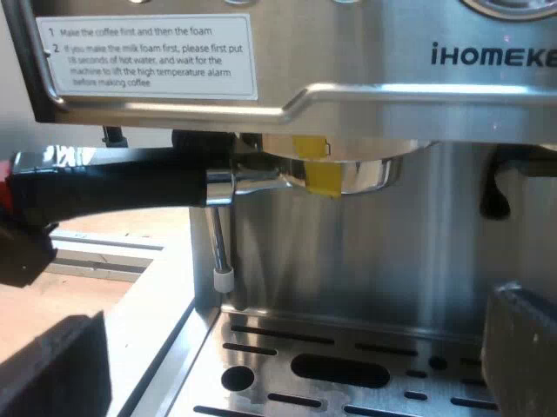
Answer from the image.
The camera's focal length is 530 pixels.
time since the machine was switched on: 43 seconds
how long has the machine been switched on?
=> it's been on for 43 seconds.
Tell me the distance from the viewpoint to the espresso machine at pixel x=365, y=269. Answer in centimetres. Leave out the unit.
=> 32.0
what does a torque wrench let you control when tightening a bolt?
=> it lets you control how much turning force goes into the bolt.
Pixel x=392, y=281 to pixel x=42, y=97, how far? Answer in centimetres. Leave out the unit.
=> 21.6
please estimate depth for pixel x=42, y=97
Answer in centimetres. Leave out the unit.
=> 18.2
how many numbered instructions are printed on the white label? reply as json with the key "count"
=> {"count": 2}
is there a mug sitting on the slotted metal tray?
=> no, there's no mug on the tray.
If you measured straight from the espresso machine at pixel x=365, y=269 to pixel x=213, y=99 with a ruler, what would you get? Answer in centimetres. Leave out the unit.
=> 18.1
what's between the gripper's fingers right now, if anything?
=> nothing, it's empty
